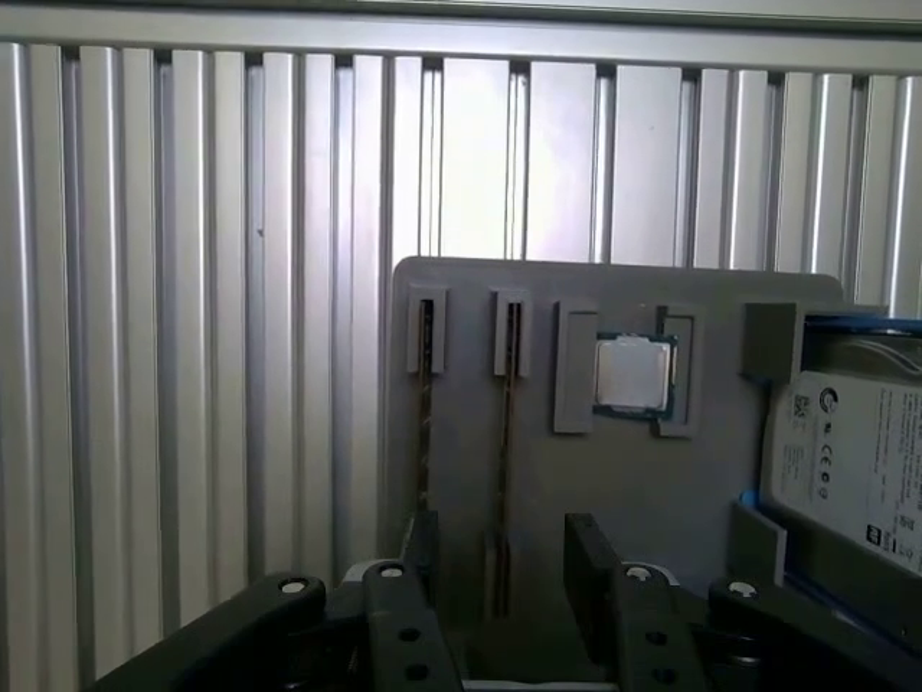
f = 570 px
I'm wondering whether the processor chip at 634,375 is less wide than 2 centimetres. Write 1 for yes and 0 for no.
0
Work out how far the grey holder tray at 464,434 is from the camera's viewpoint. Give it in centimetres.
25.6
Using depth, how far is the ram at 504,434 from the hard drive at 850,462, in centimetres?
13.2
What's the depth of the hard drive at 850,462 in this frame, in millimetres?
204
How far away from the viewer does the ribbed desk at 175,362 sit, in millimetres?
259
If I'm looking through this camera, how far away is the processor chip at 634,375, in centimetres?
24.8
